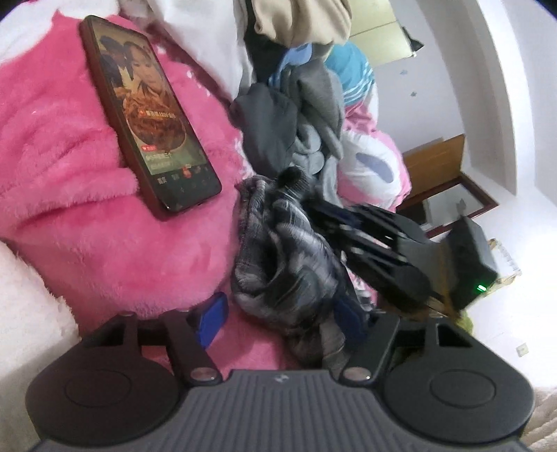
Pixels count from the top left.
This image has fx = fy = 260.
Query: Tell me if the phone near (150, 118) is farther away than the pink fleece blanket near (87, 216).
Result: Yes
Query: Can you tell how far pixel (233, 82) is from the camera? Tell me briefly.
Result: Close to 0.262 meters.
Query: Which is the more faraway one, pixel (376, 221) or pixel (304, 154)? Tell me briefly.
Result: Probably pixel (304, 154).
Query: pixel (455, 72) further than 1 meter from cam
Result: Yes
Query: What's the z-distance of pixel (243, 314) from the camera? Tell me briefly.
Result: Roughly 0.159 meters from the viewpoint.
Query: Which of pixel (59, 285) or pixel (424, 195) is the shorter distance from the camera? Tell me briefly.
Result: Pixel (59, 285) sits closer.
Query: Q: distance between the pink fleece blanket near (87, 216) and pixel (243, 314)? Tell me briefly.
Result: About 0.108 meters, straight-line.
